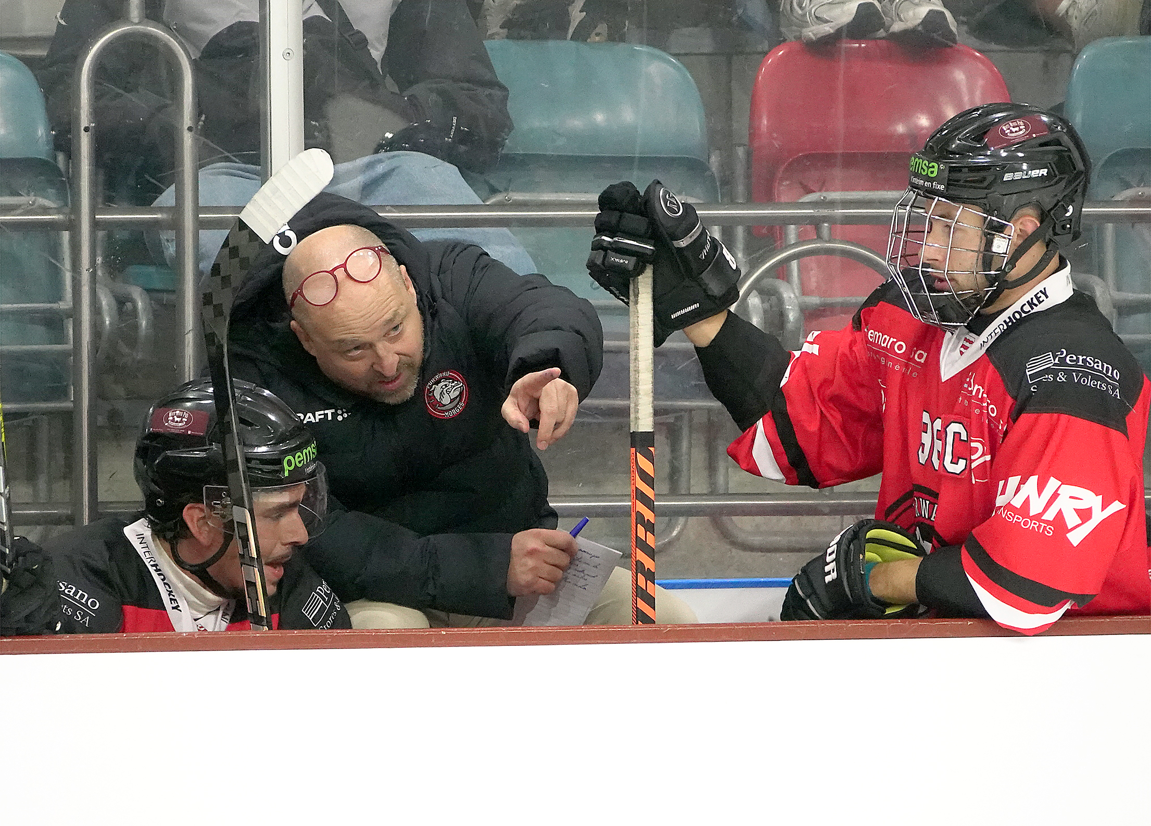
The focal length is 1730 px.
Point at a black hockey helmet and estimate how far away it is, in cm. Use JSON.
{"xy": [998, 191], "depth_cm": 237.0}
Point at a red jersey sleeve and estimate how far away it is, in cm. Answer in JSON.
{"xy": [1054, 518], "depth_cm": 219.8}
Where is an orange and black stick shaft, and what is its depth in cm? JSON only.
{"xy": [642, 451], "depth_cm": 229.4}
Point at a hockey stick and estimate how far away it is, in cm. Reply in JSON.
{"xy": [215, 343], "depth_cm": 208.1}
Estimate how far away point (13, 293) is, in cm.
297.7
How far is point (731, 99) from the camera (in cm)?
321.8
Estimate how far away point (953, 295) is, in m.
2.39
